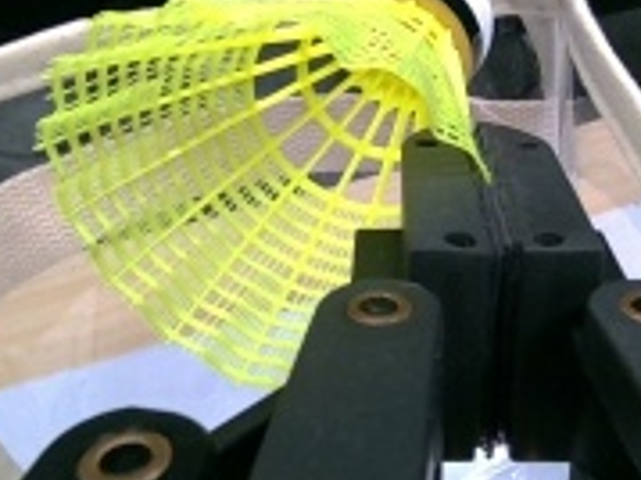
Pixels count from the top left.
Q: Estimate the camera's range to the yellow shuttlecock near (273, 162).
A: I'd say 16.6 centimeters.
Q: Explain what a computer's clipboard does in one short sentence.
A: It temporarily stores copied or cut data so that it can be pasted elsewhere.
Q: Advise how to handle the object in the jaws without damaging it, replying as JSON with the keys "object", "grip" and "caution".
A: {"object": "shuttlecock", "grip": "Hold it gently, preferably by its firm rounded base.", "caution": "Avoid squeezing or pulling hard on the flexible mesh skirt, which can bend or tear."}
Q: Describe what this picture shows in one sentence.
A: A black robotic gripper with closed jaws is pinching the skirt of a yellow shuttlecock, with a pale mesh-sided container behind it.
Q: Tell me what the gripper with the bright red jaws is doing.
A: The gripper's jaws are black, not red, and they are pinching the edge of a shuttlecock's skirt.
